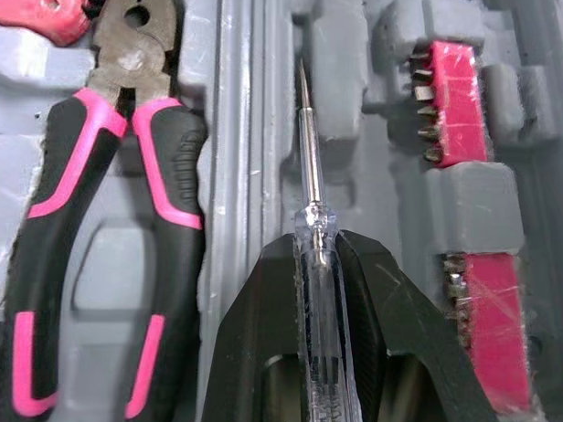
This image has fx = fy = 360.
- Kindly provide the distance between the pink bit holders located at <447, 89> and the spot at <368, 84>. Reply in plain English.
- A straight line from the pink bit holders located at <447, 89> to the spot at <368, 84> would be 27 mm long.
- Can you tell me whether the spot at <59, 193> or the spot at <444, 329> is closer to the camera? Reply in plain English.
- The nearer to the camera, of the spot at <59, 193> and the spot at <444, 329>, is the spot at <444, 329>.
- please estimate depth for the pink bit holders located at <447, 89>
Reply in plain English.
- Seen from the camera, the pink bit holders located at <447, 89> lies at a depth of 121 mm.
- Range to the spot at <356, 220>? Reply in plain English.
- Relative to the camera, the spot at <356, 220> sits at a depth of 122 mm.
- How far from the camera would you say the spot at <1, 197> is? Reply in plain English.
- The spot at <1, 197> lies at roughly 105 mm from the camera.
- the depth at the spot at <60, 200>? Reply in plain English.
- From the lens, the spot at <60, 200> is about 104 mm away.
